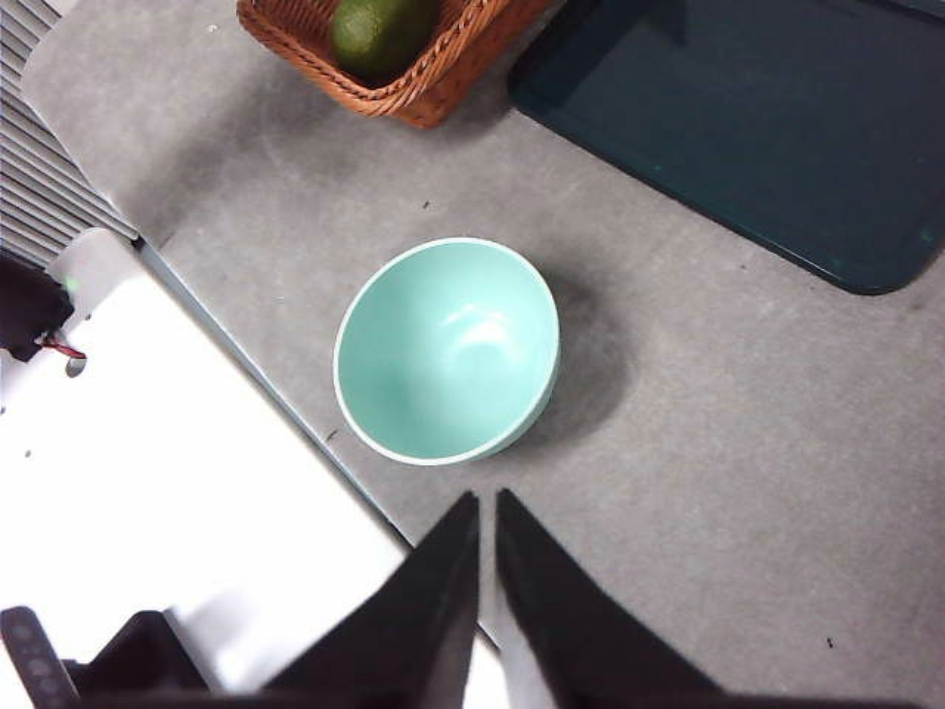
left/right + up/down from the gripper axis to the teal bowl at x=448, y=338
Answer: 2.2 cm left, 6.1 cm down
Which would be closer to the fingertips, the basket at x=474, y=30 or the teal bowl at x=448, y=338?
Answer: the teal bowl
